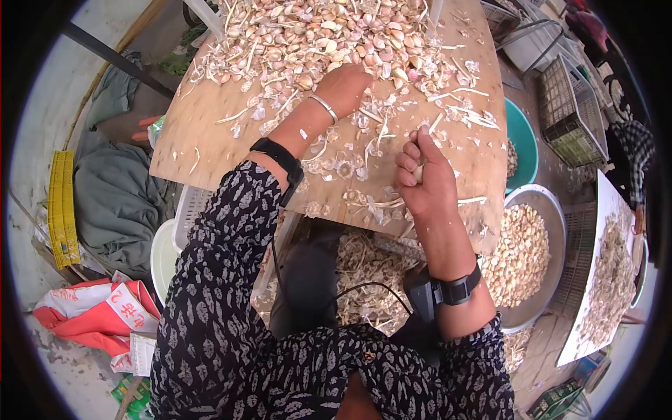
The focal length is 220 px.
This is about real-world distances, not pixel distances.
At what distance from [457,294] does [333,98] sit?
1.032ft

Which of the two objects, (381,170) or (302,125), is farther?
(381,170)

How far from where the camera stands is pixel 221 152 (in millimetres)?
402

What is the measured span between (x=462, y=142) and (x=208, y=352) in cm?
47.8

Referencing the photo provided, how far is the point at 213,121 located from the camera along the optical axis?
0.41 m

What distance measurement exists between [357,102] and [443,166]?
0.16m

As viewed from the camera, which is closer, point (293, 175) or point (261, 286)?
point (293, 175)

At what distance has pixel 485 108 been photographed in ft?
1.09

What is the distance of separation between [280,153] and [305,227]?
53.9 centimetres

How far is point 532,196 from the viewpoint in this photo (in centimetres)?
65.6

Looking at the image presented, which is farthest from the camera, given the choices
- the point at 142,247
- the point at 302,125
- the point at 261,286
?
the point at 142,247

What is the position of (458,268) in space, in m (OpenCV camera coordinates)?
(0.151, 0.067, 0.231)

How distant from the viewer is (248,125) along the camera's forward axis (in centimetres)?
39.5

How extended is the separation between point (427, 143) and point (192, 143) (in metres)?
0.50

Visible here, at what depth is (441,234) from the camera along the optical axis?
9.26 inches

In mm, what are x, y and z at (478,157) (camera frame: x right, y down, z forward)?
(273, -109, 337)

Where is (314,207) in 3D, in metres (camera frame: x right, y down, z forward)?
(-0.038, -0.012, 0.366)

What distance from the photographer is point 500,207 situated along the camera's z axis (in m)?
0.33

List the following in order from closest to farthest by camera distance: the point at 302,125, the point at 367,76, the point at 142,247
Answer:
the point at 302,125
the point at 367,76
the point at 142,247

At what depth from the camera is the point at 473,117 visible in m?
0.34

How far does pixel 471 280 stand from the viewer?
0.22 meters

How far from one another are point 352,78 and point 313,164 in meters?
0.16

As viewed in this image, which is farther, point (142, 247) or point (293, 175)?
point (142, 247)
